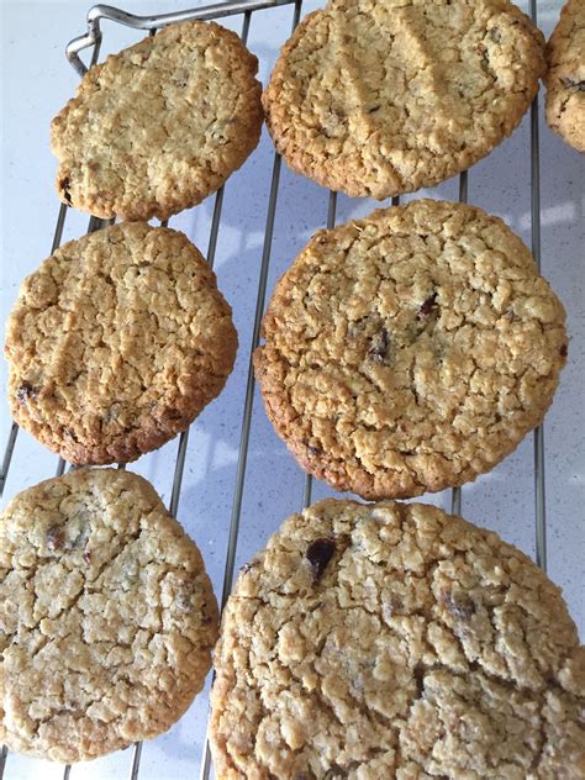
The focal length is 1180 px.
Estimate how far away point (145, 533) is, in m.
0.34
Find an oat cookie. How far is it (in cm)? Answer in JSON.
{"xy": [409, 351], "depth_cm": 33.3}
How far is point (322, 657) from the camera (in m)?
0.31
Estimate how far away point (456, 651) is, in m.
0.30
